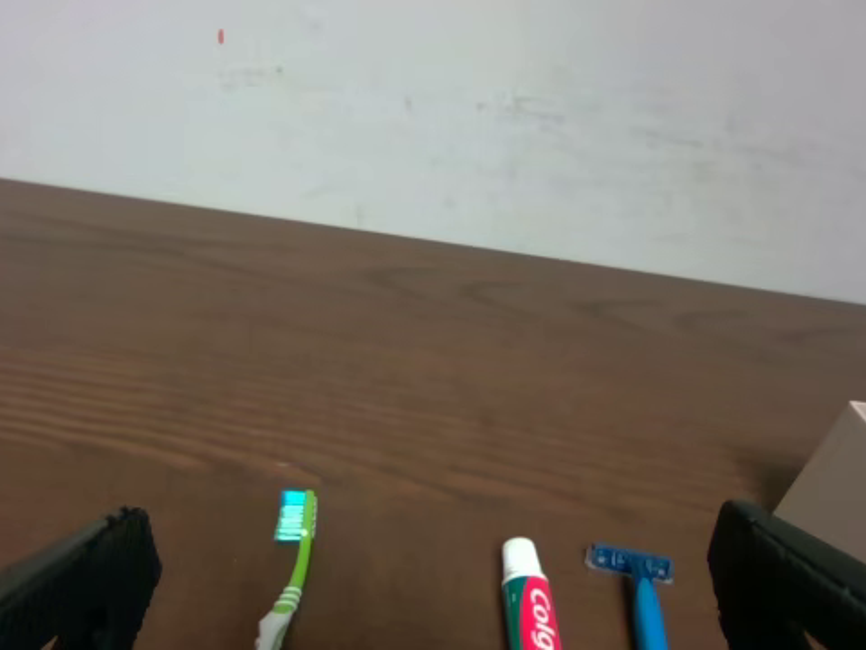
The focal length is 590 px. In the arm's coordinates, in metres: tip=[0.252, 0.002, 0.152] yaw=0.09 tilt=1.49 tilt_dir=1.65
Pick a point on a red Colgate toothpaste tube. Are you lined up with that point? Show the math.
Red Colgate toothpaste tube: at (529, 603)
Where the gripper would land, going straight down: below the picture
Gap right in the picture ≈ 0.072 m
Gap up in the picture ≈ 0.091 m
Picture right, in the arm's axes = (cos(yaw), sin(yaw)) = (cos(0.09), sin(0.09)) = (0.996, 0.090)
Picture up, in the arm's axes = (-sin(yaw), cos(yaw)) = (-0.090, 0.996)
Move = gap right × picture right + gap up × picture up = 0.072 × (0.996, 0.090) + 0.091 × (-0.090, 0.996) = (0.064, 0.097) m
Goal = tip + move = (0.252, 0.002) + (0.064, 0.097) = (0.316, 0.099) m
Length of the move = √(0.064² + 0.097²) = 0.116 m
Lined up (within 0.02 m)? 0.116 ≥ 0.02, so no
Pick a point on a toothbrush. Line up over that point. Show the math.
Toothbrush: at (300, 502)
Where the gripper would land, going straight down: below the picture
Gap right in the picture ≈ -0.035 m
Gap up in the picture ≈ 0.144 m
Picture right, in the arm's axes = (cos(yaw), sin(yaw)) = (cos(0.09), sin(0.09)) = (0.996, 0.090)
Picture up, in the arm's axes = (-sin(yaw), cos(yaw)) = (-0.090, 0.996)
Move = gap right × picture right + gap up × picture up = -0.035 × (0.996, 0.090) + 0.144 × (-0.090, 0.996) = (-0.048, 0.140) m
Goal = tip + move = (0.252, 0.002) + (-0.048, 0.140) = (0.204, 0.142) m
Length of the move = √((-0.048)² + 0.140²) = 0.148 m
Lined up to begin with (within 0.02 m)? 0.148 ≥ 0.02, so no
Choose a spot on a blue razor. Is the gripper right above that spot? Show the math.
Blue razor: at (650, 567)
Where the gripper would land, going straight down: below the picture
Gap right in the picture ≈ 0.144 m
Gap up in the picture ≈ 0.126 m
Picture right, in the arm's axes = (cos(yaw), sin(yaw)) = (cos(0.09), sin(0.09)) = (0.996, 0.090)
Picture up, in the arm's axes = (-sin(yaw), cos(yaw)) = (-0.090, 0.996)
Move = gap right × picture right + gap up × picture up = 0.144 × (0.996, 0.090) + 0.126 × (-0.090, 0.996) = (0.132, 0.138) m
Goal = tip + move = (0.252, 0.002) + (0.132, 0.138) = (0.384, 0.140) m
Length of the move = √(0.132² + 0.138²) = 0.191 m
Lined up (within 0.02 m)? 0.191 ≥ 0.02, so no
